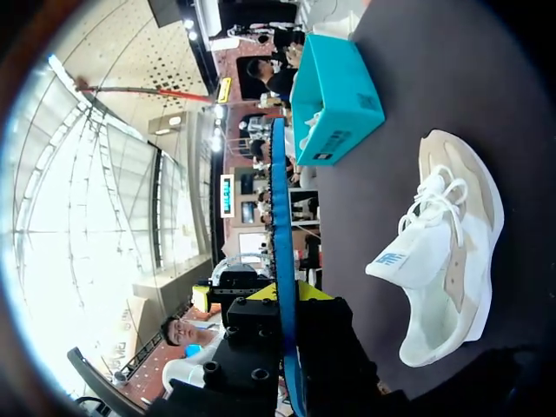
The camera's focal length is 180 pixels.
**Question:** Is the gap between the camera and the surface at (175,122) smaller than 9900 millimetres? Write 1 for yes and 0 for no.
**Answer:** 1

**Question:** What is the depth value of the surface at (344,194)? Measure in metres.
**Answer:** 0.586 metres

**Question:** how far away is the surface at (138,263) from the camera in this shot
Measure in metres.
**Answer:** 3.881 metres

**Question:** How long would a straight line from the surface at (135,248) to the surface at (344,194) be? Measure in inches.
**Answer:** 232.2 inches

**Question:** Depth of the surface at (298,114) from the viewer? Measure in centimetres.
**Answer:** 67.1 centimetres

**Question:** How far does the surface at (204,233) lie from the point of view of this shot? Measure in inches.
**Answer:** 262.6 inches

